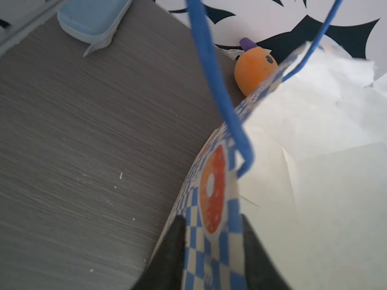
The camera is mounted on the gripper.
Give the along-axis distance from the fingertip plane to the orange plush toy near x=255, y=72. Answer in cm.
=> ~34cm
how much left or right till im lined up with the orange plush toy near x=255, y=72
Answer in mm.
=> right: 107mm
